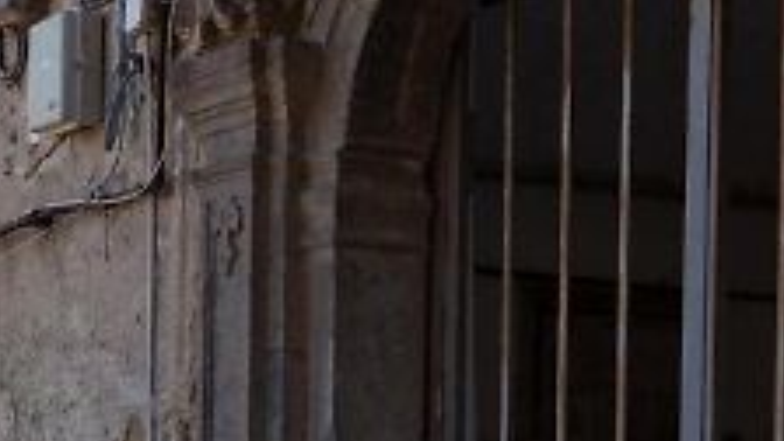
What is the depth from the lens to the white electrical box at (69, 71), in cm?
448.0
